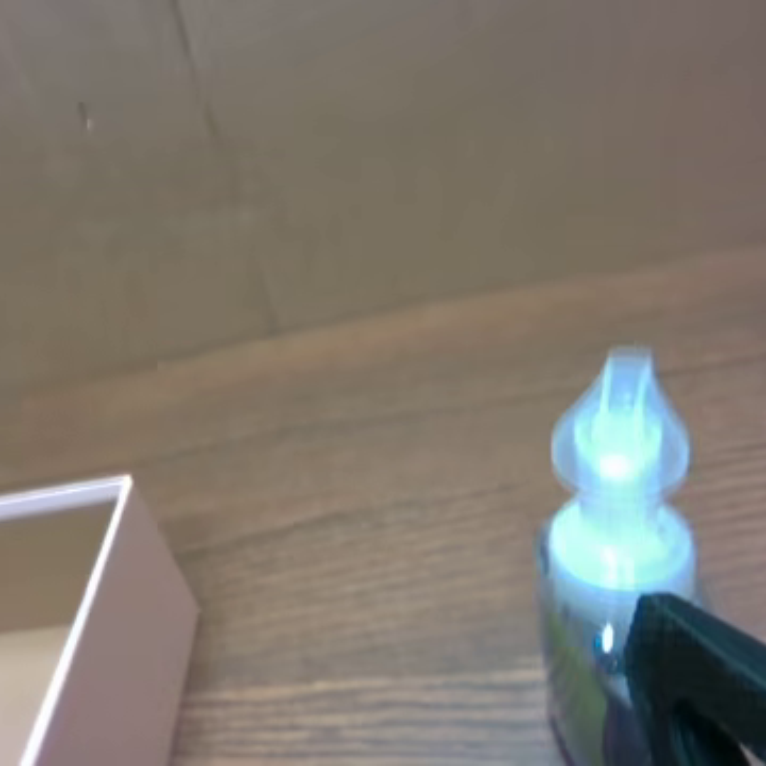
- In this wrist-cam shot, is the box located at (50, 554) on the left or the right side of the fingers?
- My answer: left.
- How much more must the gripper move forward for its fingers to be level with the box located at (50, 554)?
- Something like 23.6 cm.
